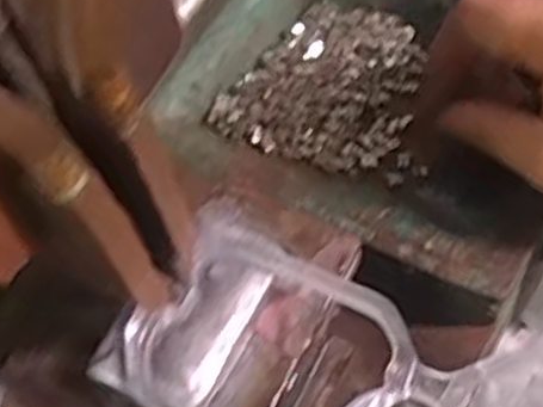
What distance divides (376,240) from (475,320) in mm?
56

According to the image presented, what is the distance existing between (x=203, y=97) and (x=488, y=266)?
0.17 metres

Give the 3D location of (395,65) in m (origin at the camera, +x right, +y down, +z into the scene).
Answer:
(0.064, -0.070, 0.459)

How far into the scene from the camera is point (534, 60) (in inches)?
13.76

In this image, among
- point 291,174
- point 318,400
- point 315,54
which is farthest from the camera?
point 315,54

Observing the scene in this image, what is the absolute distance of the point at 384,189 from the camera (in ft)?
1.36

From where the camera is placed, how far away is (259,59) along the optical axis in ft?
1.54

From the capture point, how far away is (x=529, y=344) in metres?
0.43

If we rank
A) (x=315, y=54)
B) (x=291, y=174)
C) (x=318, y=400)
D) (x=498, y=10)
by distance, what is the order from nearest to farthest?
(x=318, y=400)
(x=498, y=10)
(x=291, y=174)
(x=315, y=54)

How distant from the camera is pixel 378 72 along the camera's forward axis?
457mm

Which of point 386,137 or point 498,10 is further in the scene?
point 386,137

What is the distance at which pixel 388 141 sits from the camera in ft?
1.42

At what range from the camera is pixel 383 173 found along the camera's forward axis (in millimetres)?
421

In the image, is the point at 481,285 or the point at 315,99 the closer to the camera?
the point at 481,285

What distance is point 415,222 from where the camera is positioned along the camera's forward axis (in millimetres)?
393

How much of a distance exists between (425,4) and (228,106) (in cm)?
12.0

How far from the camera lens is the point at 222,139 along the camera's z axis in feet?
1.43

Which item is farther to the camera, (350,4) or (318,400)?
(350,4)

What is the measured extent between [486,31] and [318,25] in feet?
0.44

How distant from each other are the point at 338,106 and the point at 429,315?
0.387 feet

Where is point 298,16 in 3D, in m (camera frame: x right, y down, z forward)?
(0.016, -0.100, 0.493)

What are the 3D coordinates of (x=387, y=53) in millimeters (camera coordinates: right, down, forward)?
(60, -77, 464)

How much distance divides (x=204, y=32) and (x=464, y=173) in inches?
6.03
